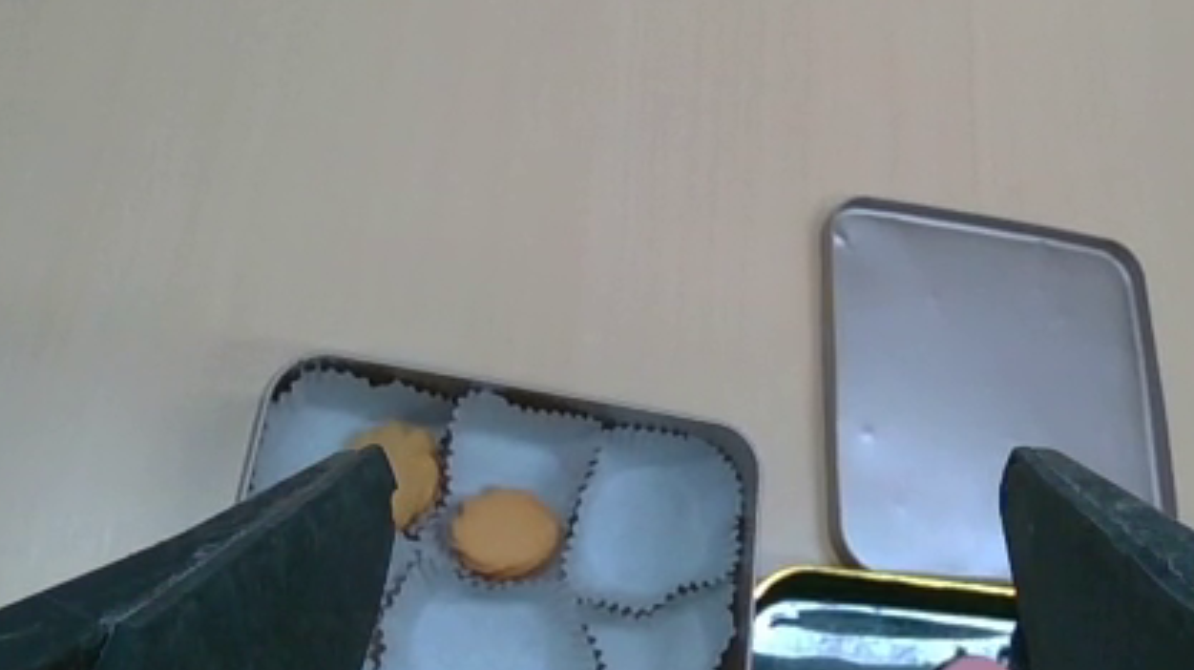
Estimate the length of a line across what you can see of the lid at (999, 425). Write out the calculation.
True size: about 18.2 cm
Opposite edges: (999, 221), (999, 579)
Apparent size = 579 - 221 = 358 px
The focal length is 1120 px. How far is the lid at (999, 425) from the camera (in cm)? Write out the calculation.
Distance = focal length * true size / apparent size = 1120 * 18.2 / 358 = 56.9 cm
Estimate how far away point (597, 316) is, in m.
0.485
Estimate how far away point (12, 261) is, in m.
0.412
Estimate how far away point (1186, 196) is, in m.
0.634
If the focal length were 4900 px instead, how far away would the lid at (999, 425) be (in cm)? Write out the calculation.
Distance = focal length * true size / apparent size = 4900 * 18.2 / 358 = 249.1 cm
